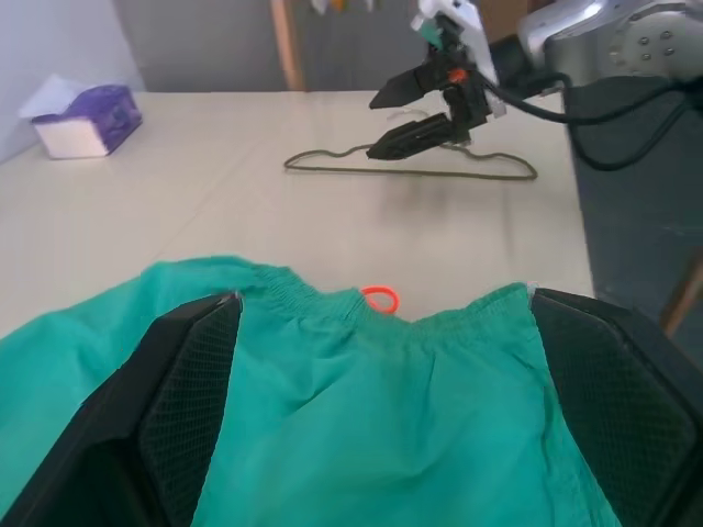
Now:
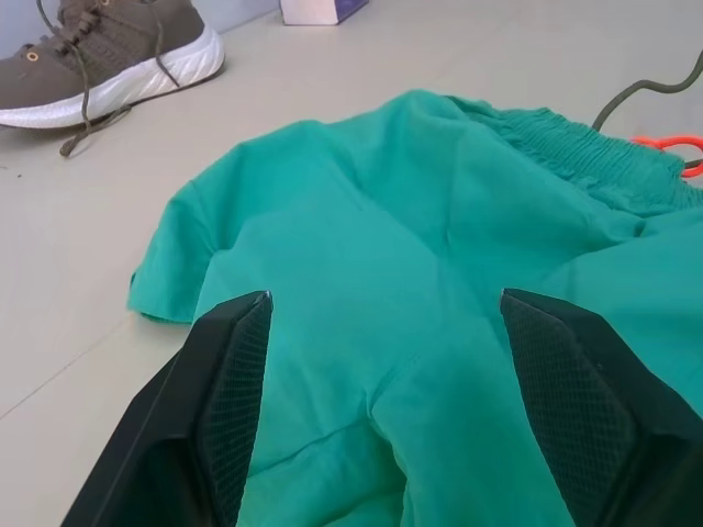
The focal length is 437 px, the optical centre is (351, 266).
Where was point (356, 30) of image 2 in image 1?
[129, 161]
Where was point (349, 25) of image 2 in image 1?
[118, 154]
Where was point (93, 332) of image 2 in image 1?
out of view
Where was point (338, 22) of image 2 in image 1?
[108, 153]
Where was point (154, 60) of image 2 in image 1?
out of view
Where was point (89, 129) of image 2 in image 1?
out of view
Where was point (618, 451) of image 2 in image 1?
on the gripper
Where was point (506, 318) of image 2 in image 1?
on the gripper
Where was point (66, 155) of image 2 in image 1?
out of view
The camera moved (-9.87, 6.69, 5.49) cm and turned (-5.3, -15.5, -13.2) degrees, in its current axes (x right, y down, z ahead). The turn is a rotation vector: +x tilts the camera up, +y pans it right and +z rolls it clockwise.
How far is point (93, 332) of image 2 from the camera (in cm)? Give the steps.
Match in image 1: out of view, so can't triangulate
Depth ~ 21.6 cm
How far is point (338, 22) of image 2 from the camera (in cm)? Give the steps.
Match in image 1: (108, 153)
Lens distortion: small
With the camera's turn undone = (108, 153) rotated by (5.3, 15.5, 13.2) degrees = (273, 85)
Disparity in x = 273 - 338 = -65 px
Pixels from centre = 273 - 351 = -78 px
Depth = (focal length * move right - pixels from centre * move ahead) / disparity = (437 * (-9.87) - (-78) * 5.49) / (-65) = (-4313.19 - (-428.22)) / (-65) = -3884.97 / (-65) = 59.8 cm
